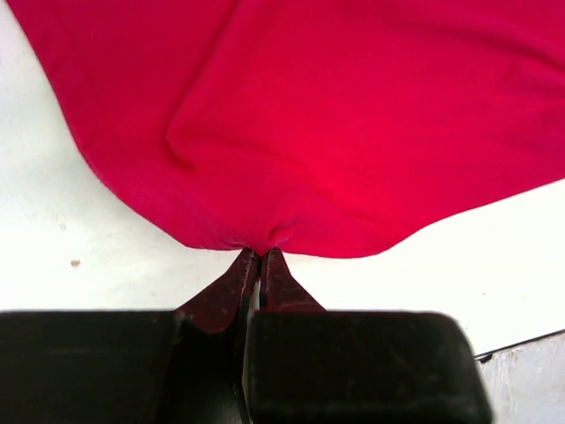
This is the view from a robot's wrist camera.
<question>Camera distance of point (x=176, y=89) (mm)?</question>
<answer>~225 millimeters</answer>
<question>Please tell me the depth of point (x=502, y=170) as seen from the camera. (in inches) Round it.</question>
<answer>~11 inches</answer>
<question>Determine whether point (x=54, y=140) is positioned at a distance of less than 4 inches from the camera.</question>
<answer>No</answer>
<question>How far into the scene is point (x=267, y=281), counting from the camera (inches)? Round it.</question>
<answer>~4 inches</answer>
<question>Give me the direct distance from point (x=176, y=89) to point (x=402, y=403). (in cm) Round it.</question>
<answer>~23 centimeters</answer>
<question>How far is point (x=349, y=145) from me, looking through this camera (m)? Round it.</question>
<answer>~0.25 meters</answer>
